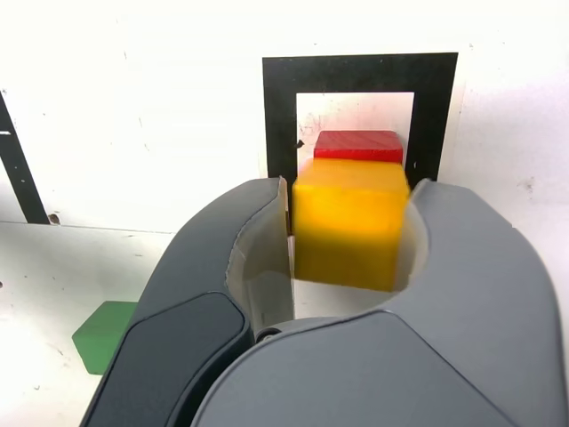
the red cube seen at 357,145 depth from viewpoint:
0.163m
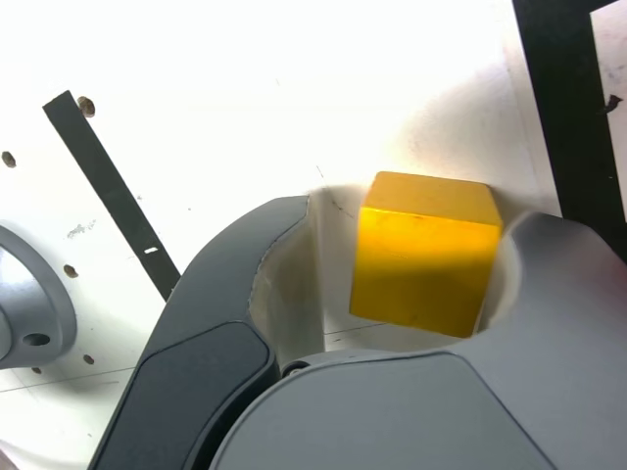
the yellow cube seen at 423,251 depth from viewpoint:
0.109m
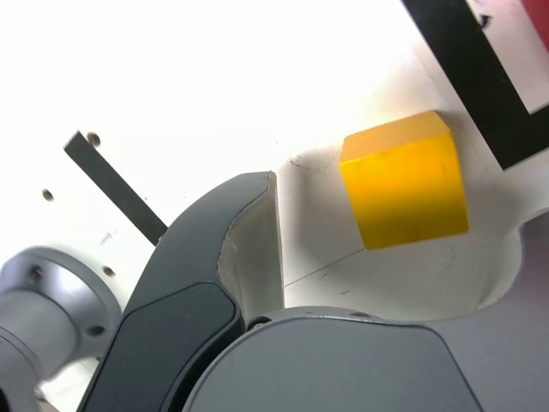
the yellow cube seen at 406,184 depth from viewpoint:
0.121m
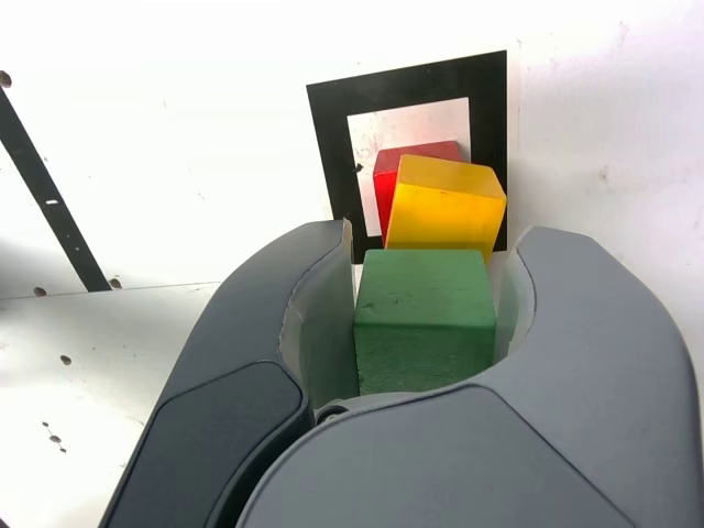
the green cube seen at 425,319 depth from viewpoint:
0.118m
